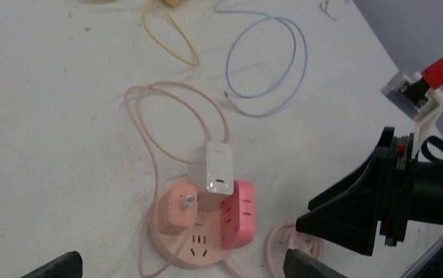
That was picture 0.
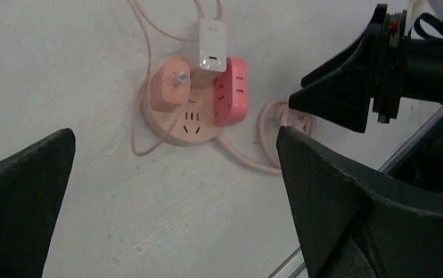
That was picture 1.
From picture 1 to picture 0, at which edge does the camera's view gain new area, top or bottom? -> Top.
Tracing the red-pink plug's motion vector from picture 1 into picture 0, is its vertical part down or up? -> Down.
